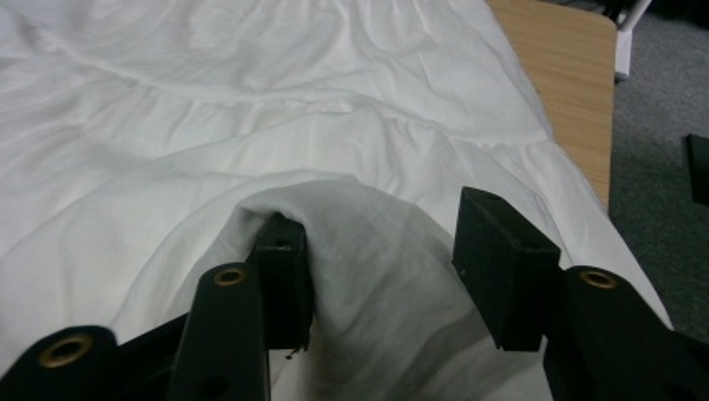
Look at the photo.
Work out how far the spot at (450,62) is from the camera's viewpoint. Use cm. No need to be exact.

About 34 cm.

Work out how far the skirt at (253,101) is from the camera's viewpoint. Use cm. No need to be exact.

About 30 cm.

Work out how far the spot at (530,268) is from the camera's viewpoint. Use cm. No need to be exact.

About 7 cm.

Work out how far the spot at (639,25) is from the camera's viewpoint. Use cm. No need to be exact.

About 165 cm.

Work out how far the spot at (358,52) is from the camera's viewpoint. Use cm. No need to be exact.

About 34 cm.

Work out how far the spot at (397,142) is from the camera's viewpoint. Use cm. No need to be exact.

About 25 cm.

